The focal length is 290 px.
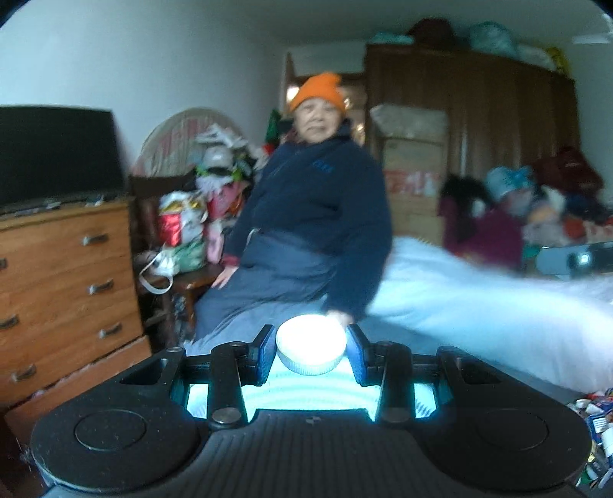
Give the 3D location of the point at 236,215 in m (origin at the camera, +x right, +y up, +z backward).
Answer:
(-0.557, 0.301, -2.022)

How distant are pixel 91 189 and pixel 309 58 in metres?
2.647

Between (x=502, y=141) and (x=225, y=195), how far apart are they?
2237 mm

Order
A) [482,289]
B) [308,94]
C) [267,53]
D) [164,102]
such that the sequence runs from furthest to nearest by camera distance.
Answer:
[267,53], [164,102], [308,94], [482,289]

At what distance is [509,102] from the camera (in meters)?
1.743

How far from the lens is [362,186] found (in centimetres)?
89.5

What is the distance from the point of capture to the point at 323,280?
3.269ft

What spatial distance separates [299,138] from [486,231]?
1.389 meters

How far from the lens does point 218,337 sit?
0.762 meters

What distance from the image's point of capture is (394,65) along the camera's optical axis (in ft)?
6.716

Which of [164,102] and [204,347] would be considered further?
[164,102]

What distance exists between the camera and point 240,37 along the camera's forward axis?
6.913ft

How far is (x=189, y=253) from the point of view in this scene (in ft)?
5.331

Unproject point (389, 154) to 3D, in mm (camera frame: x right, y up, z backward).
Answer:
(557, 750, -1946)

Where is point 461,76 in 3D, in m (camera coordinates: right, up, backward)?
(1.272, 1.552, -1.859)

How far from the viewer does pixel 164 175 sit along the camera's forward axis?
172.9 cm

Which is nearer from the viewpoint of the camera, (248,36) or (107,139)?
(107,139)

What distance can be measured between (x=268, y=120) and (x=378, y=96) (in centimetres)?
121.3

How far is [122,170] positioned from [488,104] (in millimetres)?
2774

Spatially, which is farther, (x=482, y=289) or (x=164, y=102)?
(x=164, y=102)

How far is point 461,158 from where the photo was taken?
2030 mm

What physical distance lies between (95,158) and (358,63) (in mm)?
2564

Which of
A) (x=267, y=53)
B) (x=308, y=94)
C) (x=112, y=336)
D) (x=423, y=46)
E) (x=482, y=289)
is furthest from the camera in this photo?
(x=267, y=53)
